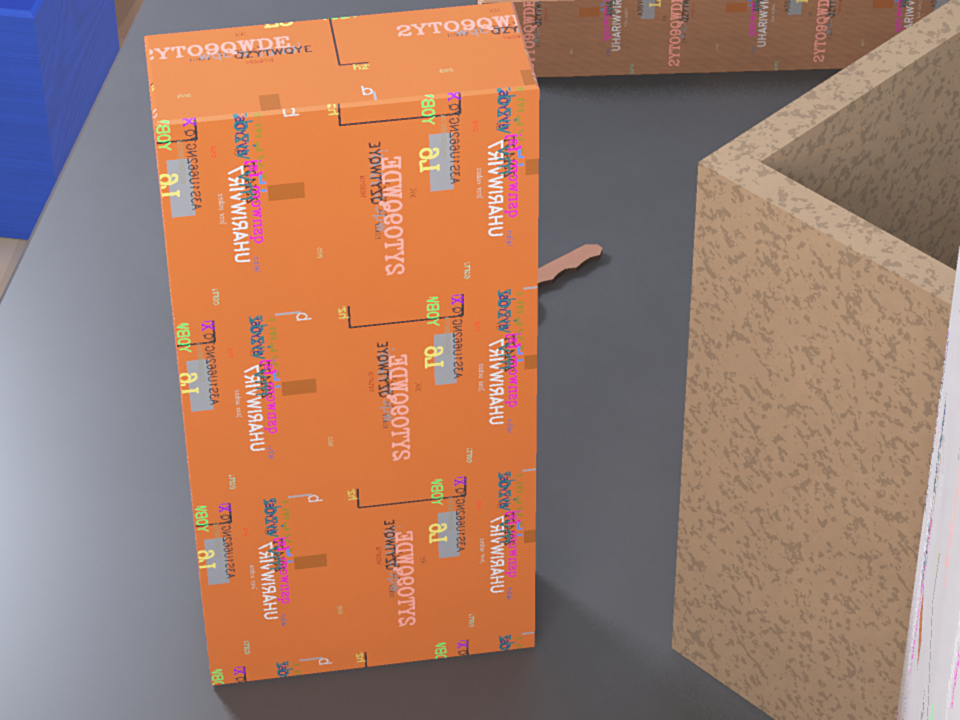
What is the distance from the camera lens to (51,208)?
944mm

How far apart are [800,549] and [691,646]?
0.070 meters

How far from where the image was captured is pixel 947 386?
515 millimetres

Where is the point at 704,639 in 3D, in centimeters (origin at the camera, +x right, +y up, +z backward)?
(6.2, -7.7, -77.6)

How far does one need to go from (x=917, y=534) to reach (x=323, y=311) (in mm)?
156

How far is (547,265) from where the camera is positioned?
0.915m

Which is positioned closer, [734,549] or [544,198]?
[734,549]

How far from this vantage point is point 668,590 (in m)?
0.807

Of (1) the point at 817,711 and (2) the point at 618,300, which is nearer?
(1) the point at 817,711

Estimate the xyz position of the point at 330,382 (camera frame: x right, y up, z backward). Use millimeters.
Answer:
(-38, -6, -714)

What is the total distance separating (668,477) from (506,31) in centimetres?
20.4

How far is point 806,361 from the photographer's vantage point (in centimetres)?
68.5

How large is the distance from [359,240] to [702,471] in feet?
0.387

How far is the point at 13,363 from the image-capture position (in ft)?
2.900

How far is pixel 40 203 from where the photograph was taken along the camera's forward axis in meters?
2.262

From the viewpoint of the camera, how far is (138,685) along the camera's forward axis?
0.780m

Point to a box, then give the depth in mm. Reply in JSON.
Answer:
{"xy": [355, 332], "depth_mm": 704}

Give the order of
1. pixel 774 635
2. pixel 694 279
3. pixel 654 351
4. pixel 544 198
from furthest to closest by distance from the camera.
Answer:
pixel 544 198 → pixel 654 351 → pixel 774 635 → pixel 694 279
